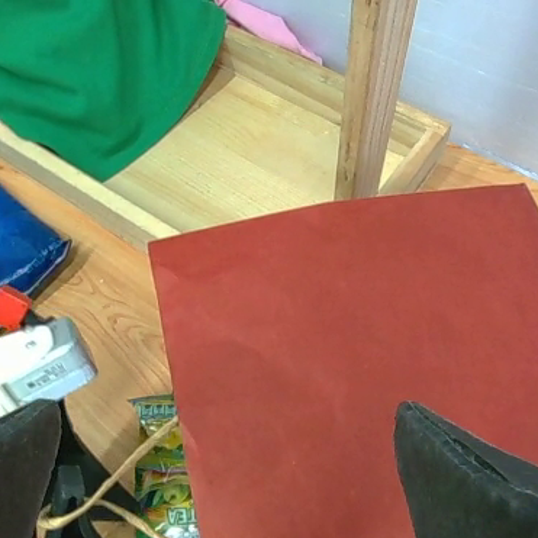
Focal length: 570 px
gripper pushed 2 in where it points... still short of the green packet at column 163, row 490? yes
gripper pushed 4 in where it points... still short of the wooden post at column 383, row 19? yes
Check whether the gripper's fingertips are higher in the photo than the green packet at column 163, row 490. yes
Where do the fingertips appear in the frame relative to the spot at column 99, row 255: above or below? below
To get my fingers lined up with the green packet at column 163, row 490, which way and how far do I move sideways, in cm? left by 5.5
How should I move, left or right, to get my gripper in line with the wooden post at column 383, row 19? right
